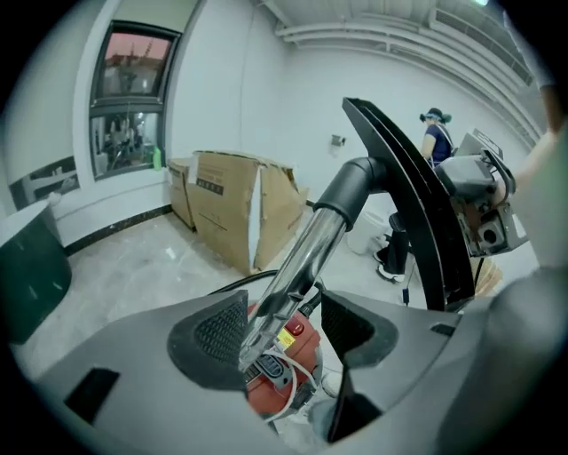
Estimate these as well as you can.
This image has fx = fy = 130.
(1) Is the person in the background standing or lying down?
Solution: Standing
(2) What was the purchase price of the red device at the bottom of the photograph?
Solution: The price of the red device cannot be determined from the photograph.
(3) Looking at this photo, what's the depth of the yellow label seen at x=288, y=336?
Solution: Close to 23.2 centimeters.
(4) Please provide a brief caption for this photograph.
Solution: Gripper holding a vacuum tube indoors
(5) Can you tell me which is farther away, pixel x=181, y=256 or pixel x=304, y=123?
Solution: Pixel x=304, y=123 is more distant.
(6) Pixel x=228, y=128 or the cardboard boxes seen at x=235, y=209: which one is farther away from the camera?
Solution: Pixel x=228, y=128 is the farther one.
